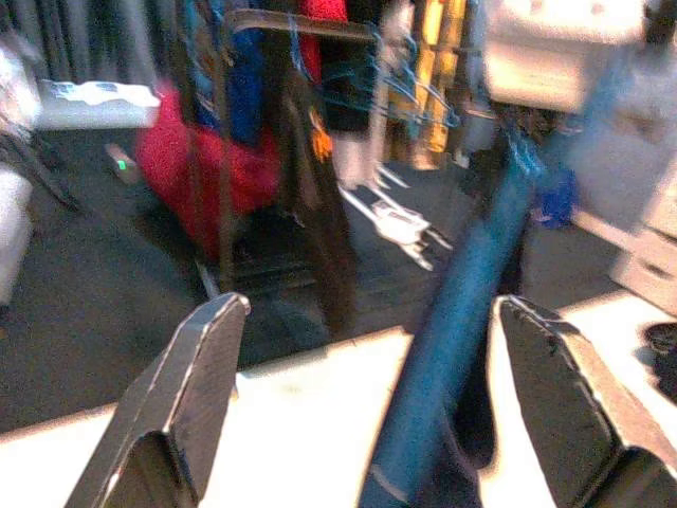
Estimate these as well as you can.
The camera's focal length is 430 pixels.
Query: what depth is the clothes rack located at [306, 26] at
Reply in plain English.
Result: The depth is 863 mm.
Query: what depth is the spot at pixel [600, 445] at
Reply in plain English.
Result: The depth is 70 mm.
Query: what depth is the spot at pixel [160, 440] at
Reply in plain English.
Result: The depth is 67 mm.
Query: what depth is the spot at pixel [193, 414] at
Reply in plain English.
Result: The depth is 76 mm.
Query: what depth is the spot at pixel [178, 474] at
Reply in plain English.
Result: The depth is 71 mm.
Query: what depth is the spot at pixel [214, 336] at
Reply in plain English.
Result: The depth is 88 mm.
